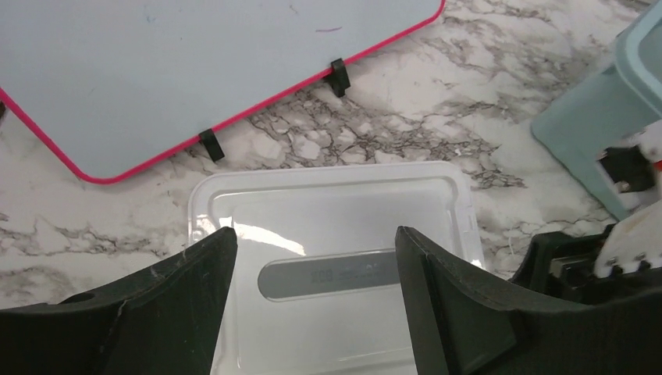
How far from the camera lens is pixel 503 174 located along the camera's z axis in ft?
1.290

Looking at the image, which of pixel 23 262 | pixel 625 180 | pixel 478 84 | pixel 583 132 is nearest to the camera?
pixel 625 180

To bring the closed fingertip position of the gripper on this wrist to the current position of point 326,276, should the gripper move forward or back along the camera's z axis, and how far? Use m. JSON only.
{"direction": "forward", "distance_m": 0.184}

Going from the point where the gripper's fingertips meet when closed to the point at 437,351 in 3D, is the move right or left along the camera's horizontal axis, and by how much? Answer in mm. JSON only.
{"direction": "right", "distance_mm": 36}

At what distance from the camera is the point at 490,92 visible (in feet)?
1.374

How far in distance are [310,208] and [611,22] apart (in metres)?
0.519

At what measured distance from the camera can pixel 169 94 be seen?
0.292 m

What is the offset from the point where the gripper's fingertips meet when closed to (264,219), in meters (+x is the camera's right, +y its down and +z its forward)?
(-0.062, 0.009, 0.188)

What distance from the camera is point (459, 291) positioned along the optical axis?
0.079 meters

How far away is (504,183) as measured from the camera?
39.0 centimetres

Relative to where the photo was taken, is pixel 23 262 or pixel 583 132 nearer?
pixel 23 262

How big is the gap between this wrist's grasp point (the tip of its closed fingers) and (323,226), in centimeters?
19.7

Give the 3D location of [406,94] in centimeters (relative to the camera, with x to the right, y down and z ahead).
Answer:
(8.5, -11.5, 39.9)

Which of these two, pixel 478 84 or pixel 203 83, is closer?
pixel 203 83

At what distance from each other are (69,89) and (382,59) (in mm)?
312

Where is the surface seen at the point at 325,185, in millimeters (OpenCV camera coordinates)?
(-9, -6, 356)

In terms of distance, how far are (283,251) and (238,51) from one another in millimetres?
191

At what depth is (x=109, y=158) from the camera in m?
0.293

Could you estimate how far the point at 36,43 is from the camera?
236 mm

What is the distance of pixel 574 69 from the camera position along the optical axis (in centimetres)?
45.0

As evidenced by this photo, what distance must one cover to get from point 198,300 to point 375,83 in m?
0.344

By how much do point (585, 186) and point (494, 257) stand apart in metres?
0.152

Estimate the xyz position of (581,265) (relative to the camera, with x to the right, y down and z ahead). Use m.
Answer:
(0.133, 0.040, 0.180)

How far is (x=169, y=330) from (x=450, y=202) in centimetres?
33.6

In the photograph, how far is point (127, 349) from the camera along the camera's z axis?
0.067 meters

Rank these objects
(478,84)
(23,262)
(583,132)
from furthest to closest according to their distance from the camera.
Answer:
(478,84) → (583,132) → (23,262)
